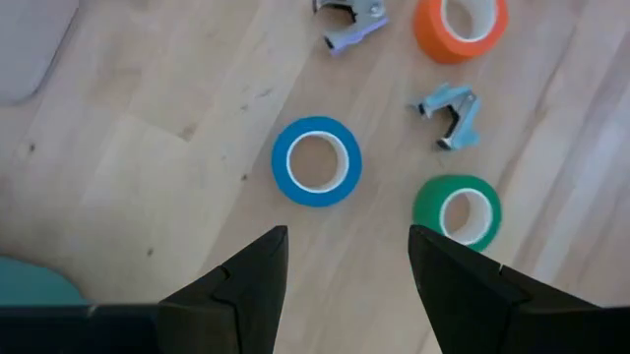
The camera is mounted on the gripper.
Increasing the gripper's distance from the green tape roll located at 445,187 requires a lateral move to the left.
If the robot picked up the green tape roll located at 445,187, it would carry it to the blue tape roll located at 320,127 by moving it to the left in the frame.
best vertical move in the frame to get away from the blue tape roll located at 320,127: down
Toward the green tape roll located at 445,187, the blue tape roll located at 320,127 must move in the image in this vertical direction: down.
